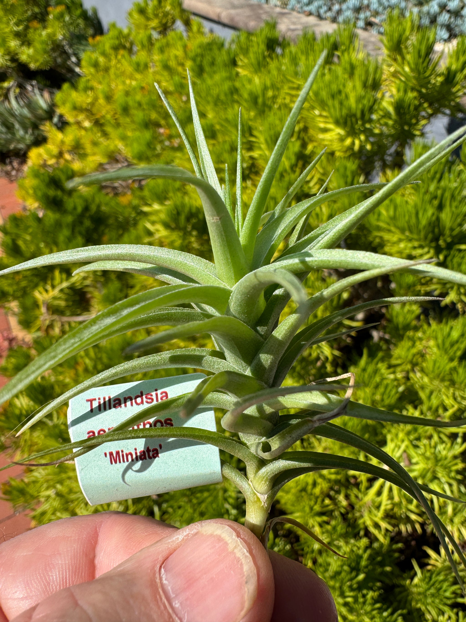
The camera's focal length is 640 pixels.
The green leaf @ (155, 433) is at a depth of 0.097 m.
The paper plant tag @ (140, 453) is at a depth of 0.112 m.
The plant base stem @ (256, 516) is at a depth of 0.111 m.
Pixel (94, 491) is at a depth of 0.113 m.
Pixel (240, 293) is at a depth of 0.090 m.
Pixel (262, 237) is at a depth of 0.101 m.
